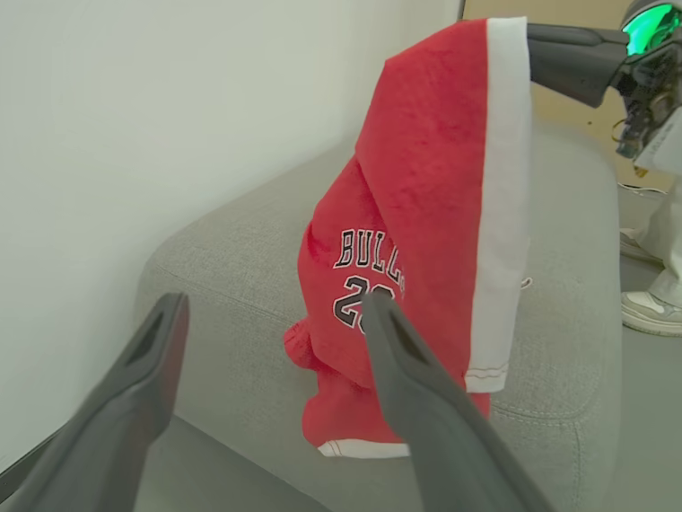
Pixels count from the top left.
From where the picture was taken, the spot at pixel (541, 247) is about 55 centimetres away.
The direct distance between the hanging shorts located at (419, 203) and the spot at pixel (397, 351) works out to 16 centimetres.
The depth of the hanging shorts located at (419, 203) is 24 centimetres.
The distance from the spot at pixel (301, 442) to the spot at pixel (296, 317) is 13 centimetres.
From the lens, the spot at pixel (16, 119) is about 42 centimetres away.
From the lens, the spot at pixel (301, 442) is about 45 centimetres away.
